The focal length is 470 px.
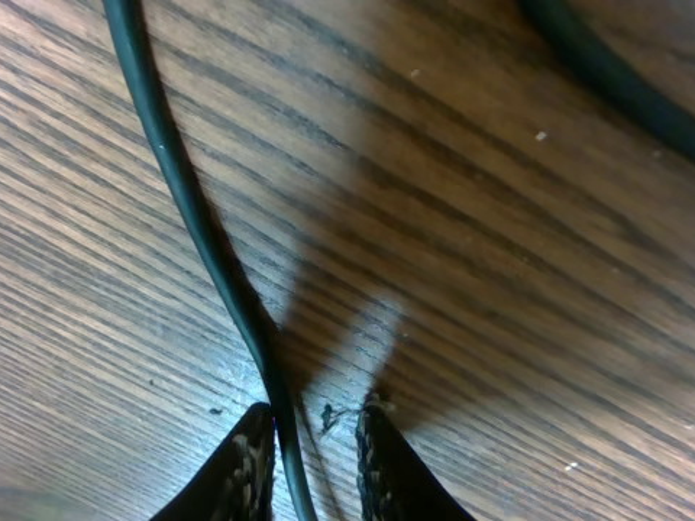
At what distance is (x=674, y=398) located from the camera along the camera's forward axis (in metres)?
0.080

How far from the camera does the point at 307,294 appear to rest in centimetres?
8.3

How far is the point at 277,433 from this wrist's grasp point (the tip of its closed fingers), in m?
0.010

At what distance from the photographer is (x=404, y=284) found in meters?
0.079

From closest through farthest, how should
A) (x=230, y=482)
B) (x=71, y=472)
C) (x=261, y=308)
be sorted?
1. (x=230, y=482)
2. (x=261, y=308)
3. (x=71, y=472)

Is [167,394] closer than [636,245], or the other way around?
[636,245]

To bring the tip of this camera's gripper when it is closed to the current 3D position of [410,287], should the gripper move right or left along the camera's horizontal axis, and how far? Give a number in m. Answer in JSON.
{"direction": "right", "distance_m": 0.017}

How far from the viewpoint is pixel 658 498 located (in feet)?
0.300

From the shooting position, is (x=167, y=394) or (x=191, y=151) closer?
(x=191, y=151)

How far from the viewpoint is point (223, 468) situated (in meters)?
0.065

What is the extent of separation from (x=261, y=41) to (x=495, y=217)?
4.2cm

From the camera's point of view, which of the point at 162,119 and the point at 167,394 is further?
the point at 167,394

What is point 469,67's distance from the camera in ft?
0.202

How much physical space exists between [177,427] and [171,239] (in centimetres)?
5.1

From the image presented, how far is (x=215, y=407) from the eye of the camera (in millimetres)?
102

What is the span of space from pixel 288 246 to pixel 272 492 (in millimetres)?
63

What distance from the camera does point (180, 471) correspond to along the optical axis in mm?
117

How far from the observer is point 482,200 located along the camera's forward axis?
0.070 m

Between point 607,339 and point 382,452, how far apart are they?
1.58 inches

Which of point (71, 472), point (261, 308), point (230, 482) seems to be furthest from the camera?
point (71, 472)

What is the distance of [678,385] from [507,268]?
0.115ft

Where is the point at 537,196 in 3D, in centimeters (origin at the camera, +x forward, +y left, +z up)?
(6.8, -2.7, 0.9)

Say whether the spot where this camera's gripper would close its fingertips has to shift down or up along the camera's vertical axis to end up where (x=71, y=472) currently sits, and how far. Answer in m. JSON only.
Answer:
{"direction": "down", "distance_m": 0.026}

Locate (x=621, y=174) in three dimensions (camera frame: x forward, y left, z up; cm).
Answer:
(6.5, -3.7, 1.2)

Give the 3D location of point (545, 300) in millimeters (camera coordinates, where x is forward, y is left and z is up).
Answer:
(76, -31, -6)

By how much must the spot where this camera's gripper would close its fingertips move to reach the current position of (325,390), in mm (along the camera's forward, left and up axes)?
(-1, -2, 8)
